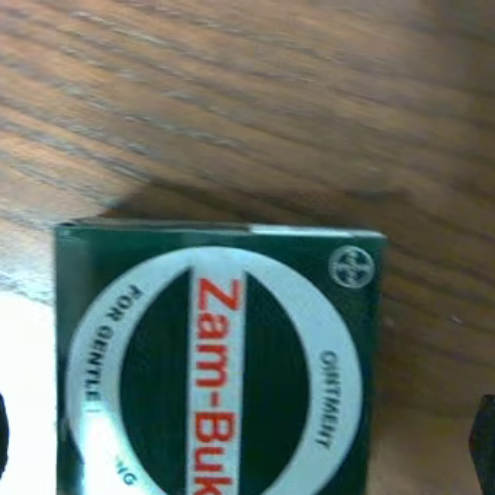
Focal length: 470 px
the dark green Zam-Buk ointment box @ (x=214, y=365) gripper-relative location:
0.2 inches to the left; 0.6 inches up; 0.0 inches forward
